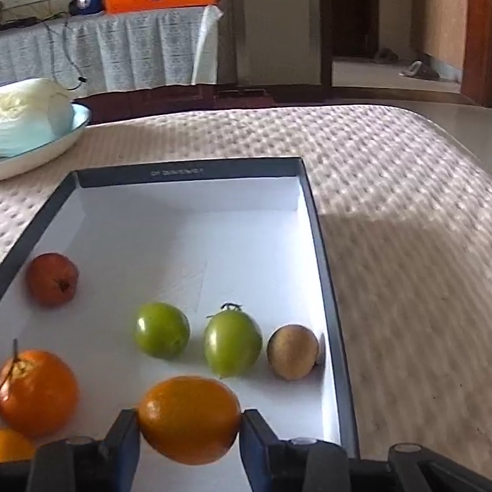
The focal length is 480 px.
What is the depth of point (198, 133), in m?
0.488
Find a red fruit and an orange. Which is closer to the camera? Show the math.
Red fruit: pixel (51, 276), depth: about 26.4 cm
Orange: pixel (187, 415), depth: about 12.1 cm
Depths: 12.1 < 26.4
Answer: orange
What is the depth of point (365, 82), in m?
2.250
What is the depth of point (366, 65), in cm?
263.7
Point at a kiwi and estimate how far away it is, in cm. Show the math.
Position in the image: (294, 348)
Edges: (279, 376), (304, 327)
Span in pixels = sqrt((304 - 279)^2 + (376 - 327)^2) = 55 px
True span: about 2.4 cm
Distance = focal length * true span / span in pixels = 480 * 2.4 / 55 = 20.9 cm
